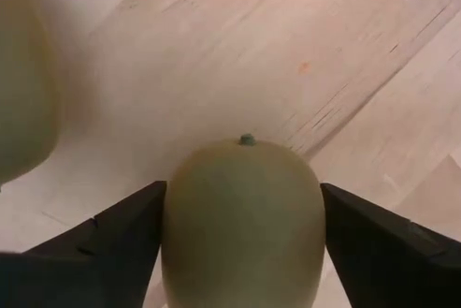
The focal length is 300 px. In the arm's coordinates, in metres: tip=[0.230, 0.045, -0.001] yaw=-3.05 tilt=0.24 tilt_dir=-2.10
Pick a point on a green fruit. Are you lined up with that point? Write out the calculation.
Green fruit: pixel (240, 215)
Spot straight below the gripper: (248, 192)
Gap right in the picture: about -0.010 m
Gap up in the picture: about 0.004 m
Picture right, in the arm's axes = (cos(yaw), sin(yaw)) = (cos(-3.05), sin(-3.05)) = (-0.996, -0.091)
Picture up, in the arm's axes = (-sin(yaw), cos(yaw)) = (0.091, -0.996)
Move = gap right * picture right + gap up * picture up = -0.010 * (-0.996, -0.091) + 0.004 * (0.091, -0.996) = (0.010, -0.003) m
Goal = tip + move = (0.230, 0.045) + (0.010, -0.003) = (0.240, 0.042) m
Distance to move = sqrt(0.010^2 + (-0.003)^2) = 0.010 m
Lined up (within 0.02 m)? 0.010 < 0.02, so yes
